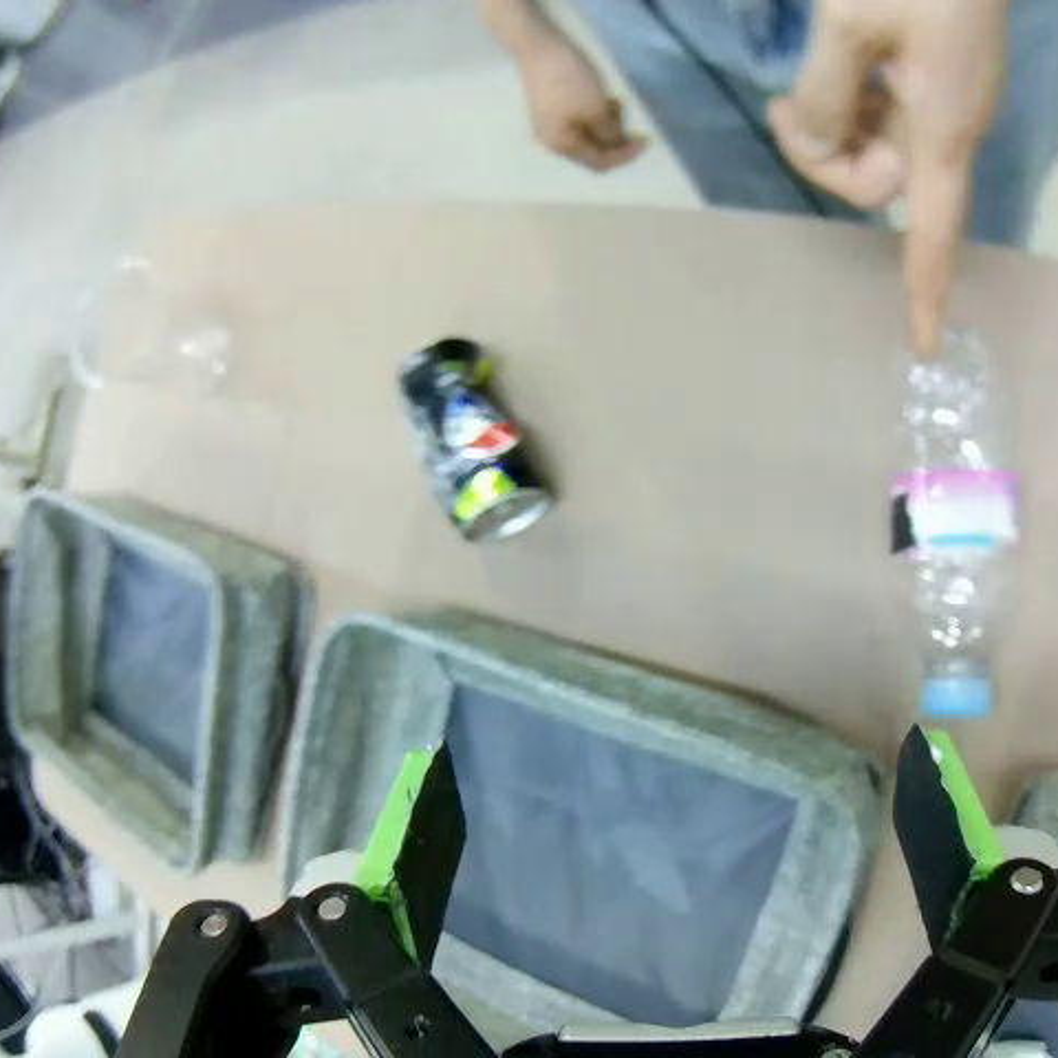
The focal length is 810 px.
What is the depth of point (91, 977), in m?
1.85
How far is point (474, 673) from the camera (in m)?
0.45
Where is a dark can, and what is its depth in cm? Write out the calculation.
Location: (470, 435)
Endpoints: (427, 347), (516, 534)
Span in pixels = √((516 − 427)² + (534 − 347)²) = 207 px
Physical span ≈ 11.5 cm
Distance from the camera = focal length × physical span / span in pixels = 810 × 11.5 / 207 = 45.0 cm
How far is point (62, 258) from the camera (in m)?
2.38
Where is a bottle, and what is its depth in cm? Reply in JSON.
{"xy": [946, 516], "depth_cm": 31.3}
